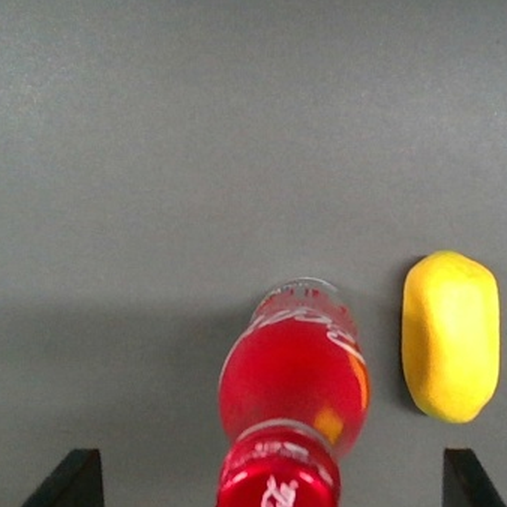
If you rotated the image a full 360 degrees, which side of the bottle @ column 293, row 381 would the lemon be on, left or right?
right
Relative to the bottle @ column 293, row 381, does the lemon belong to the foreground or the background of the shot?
the background
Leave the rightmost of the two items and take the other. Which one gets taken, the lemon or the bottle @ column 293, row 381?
the bottle
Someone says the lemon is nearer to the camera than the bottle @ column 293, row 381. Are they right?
no
